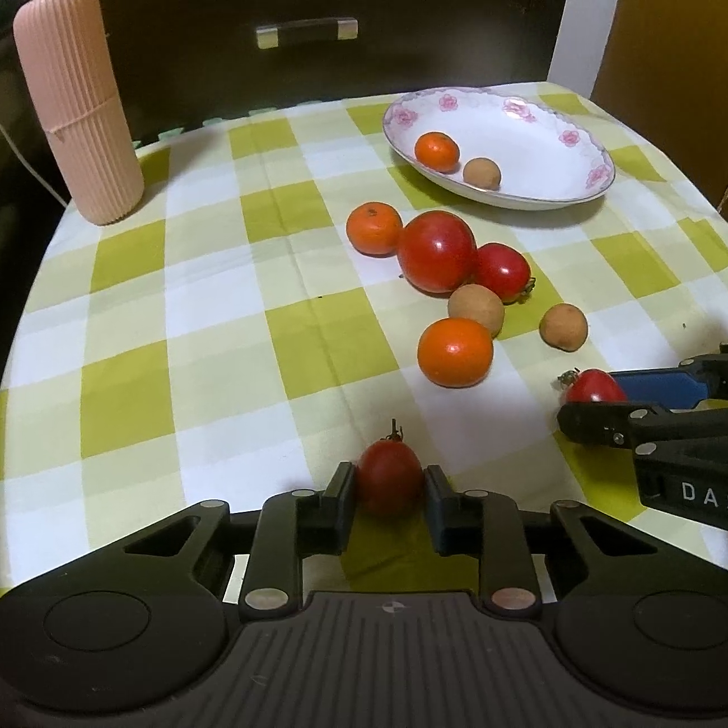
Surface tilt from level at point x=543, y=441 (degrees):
0°
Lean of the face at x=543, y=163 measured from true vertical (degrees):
81°
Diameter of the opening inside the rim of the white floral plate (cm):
17.1 cm
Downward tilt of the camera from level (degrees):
58°
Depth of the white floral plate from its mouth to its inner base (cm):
2.8 cm
